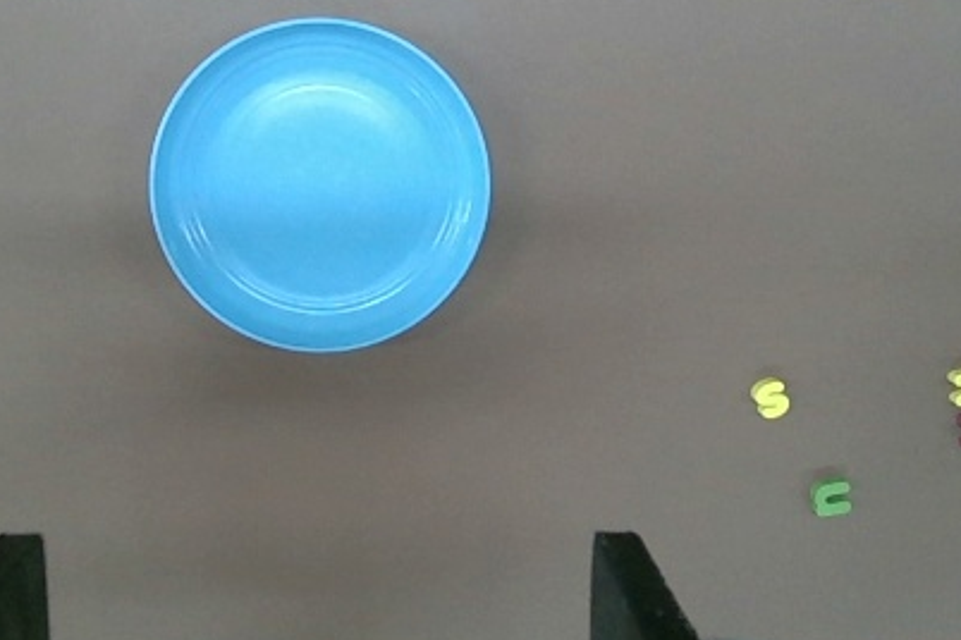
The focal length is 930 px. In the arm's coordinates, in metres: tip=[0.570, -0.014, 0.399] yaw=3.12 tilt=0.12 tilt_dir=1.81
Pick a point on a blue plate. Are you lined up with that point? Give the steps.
Blue plate: at (316, 163)
Spot straight below the gripper: (341, 169)
Offset right in the picture ≈ -0.015 m
Offset up in the picture ≈ 0.004 m
Picture right, in the arm's axes = (cos(yaw), sin(yaw)) = (cos(3.12), sin(3.12)) = (-1.000, 0.022)
Picture up, in the arm's axes = (-sin(yaw), cos(yaw)) = (-0.022, -1.000)
Move = offset right · picture right + offset up · picture up = -0.015 · (-1.000, 0.022) + 0.004 · (-0.022, -1.000) = (0.015, -0.004) m
Goal = tip + move = (0.570, -0.014) + (0.015, -0.004) = (0.585, -0.018) m
Length of the move = √(0.015² + (-0.004)²) = 0.016 m
Lined up (within 0.02 m)? 0.016 < 0.02, so yes
